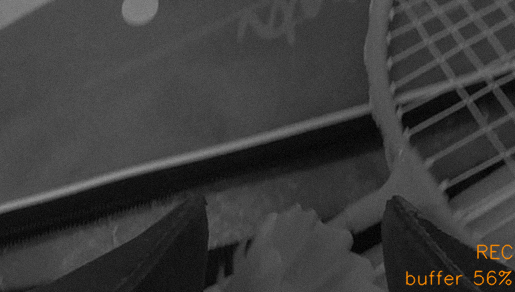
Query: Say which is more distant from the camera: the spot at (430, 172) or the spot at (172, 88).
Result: The spot at (172, 88)
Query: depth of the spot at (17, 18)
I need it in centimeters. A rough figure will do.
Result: About 23 cm
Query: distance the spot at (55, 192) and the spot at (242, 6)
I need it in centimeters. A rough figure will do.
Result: About 10 cm
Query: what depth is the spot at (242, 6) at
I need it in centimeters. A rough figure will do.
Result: About 21 cm
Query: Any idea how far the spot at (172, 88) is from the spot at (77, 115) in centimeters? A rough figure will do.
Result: About 4 cm
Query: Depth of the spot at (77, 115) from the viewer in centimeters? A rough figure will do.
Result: About 21 cm
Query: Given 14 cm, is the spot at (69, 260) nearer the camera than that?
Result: No
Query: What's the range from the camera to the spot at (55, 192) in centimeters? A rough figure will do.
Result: About 20 cm
